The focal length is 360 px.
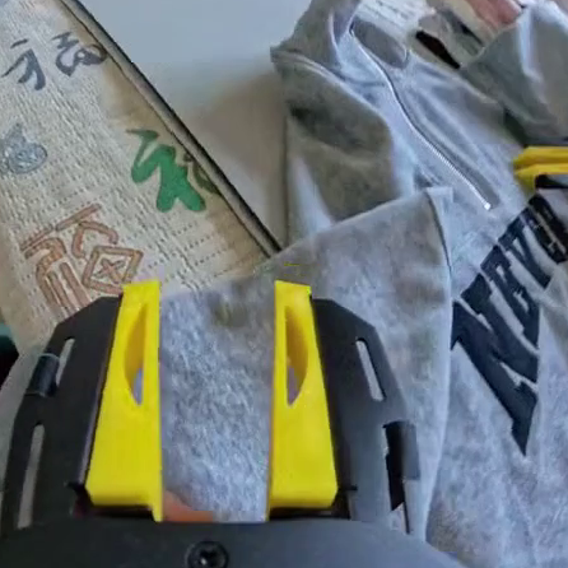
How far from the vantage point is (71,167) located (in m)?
0.243

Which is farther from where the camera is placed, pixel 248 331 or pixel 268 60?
pixel 268 60

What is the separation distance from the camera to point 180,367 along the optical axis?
0.637 ft

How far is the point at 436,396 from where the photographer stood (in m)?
0.217

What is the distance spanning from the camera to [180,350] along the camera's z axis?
19.8 centimetres

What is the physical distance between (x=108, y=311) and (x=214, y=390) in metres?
0.113

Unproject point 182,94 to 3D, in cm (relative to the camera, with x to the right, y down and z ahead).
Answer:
(-8.6, -17.1, 28.6)

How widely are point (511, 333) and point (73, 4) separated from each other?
0.644 metres

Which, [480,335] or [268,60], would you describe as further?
[268,60]

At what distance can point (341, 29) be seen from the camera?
287mm

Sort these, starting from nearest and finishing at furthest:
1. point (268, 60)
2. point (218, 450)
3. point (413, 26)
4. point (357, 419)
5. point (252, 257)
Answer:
point (357, 419) < point (218, 450) < point (252, 257) < point (268, 60) < point (413, 26)

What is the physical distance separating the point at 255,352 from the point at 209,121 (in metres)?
0.194

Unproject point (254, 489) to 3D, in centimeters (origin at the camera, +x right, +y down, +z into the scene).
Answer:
(-1.3, 11.5, 18.1)

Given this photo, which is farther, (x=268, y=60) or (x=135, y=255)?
(x=268, y=60)

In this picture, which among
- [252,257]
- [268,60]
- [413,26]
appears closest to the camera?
[252,257]

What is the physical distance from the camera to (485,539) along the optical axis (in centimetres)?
19.1

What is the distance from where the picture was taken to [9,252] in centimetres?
20.9

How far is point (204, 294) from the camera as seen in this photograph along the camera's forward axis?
8.52 inches

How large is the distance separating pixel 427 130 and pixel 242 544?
41.7 cm

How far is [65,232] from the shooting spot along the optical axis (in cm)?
22.0

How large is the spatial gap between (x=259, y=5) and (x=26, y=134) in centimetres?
40.0

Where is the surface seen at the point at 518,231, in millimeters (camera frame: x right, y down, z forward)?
(259, -55, 349)

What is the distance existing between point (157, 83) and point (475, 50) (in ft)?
1.933
